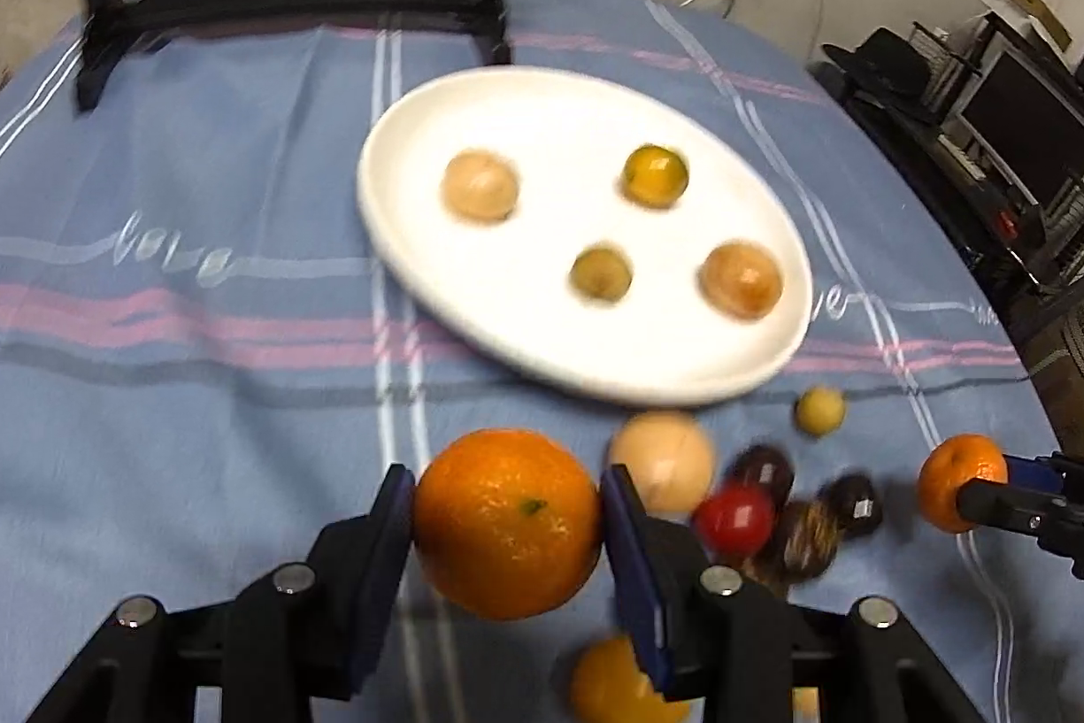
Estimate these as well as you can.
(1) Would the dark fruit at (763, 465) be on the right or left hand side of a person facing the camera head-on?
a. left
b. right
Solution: a.
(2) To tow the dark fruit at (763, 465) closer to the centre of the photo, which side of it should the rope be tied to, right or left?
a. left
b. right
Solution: a.
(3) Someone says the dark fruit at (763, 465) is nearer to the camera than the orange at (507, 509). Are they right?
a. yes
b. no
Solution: b.
